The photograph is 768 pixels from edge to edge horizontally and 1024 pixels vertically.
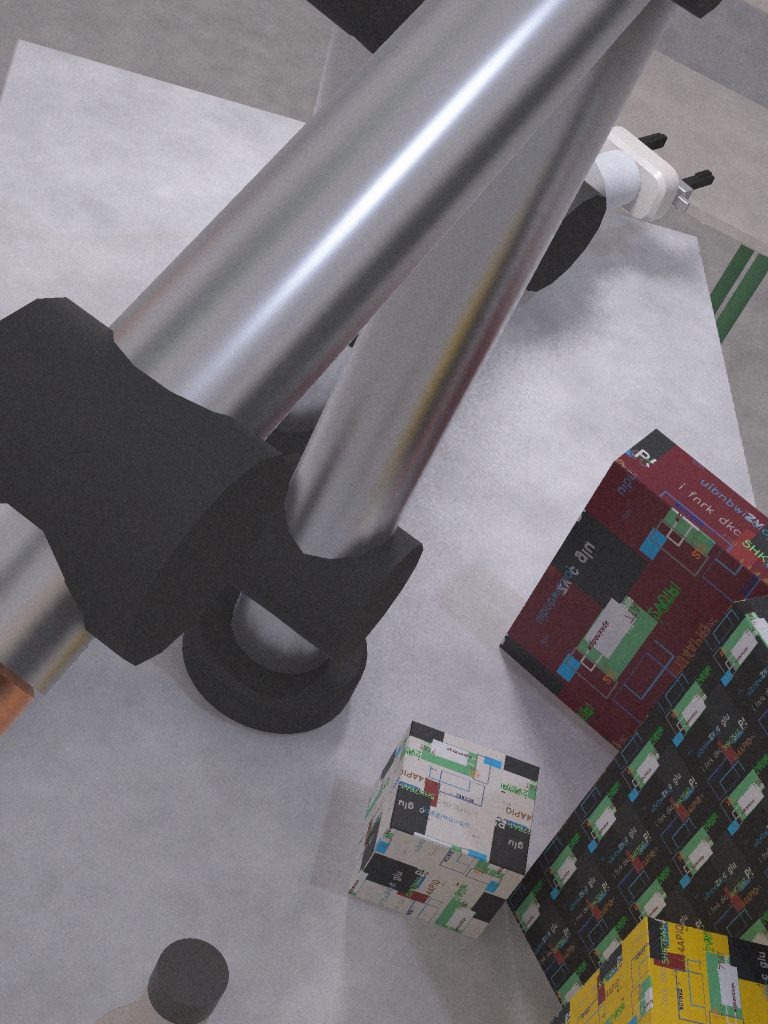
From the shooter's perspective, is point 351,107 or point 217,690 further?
point 217,690

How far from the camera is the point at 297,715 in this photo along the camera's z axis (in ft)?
3.37

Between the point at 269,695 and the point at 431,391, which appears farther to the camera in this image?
the point at 269,695

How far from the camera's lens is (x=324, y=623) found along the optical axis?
37.89 inches

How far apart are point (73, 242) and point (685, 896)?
2.404 ft

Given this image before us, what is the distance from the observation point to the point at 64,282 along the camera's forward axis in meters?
1.26

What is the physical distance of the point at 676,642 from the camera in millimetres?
1054

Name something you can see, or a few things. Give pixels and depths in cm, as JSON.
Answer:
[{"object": "box", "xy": [446, 831], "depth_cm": 93.6}]

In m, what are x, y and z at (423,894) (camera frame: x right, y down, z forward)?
(0.024, 0.228, 0.965)

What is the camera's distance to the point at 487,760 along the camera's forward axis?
98.1cm

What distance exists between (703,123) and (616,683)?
1.85 meters

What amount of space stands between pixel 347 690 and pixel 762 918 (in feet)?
1.07

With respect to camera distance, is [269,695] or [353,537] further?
[269,695]

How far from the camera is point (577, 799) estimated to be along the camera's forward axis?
3.568ft

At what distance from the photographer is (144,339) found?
0.56 metres

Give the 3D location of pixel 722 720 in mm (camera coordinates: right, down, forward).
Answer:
(172, 106, 823)

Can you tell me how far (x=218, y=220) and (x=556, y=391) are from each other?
807mm

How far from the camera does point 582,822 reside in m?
0.94
